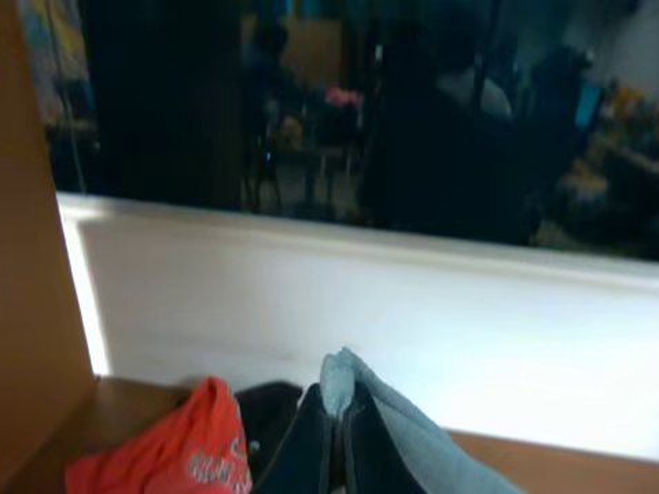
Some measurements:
> Quick one: depth of pixel x=339, y=66?
0.689 m.
> Depth of pixel x=197, y=183 from the viewer?
0.822 m.
> Tell me the distance from the camera to pixel x=471, y=205.
0.733 m.
> is pixel x=389, y=151 further away than 2 m from cam
Return a boolean.
False
> What is the direct line distance between pixel x=80, y=239 and pixel x=471, y=205?
0.685 m.
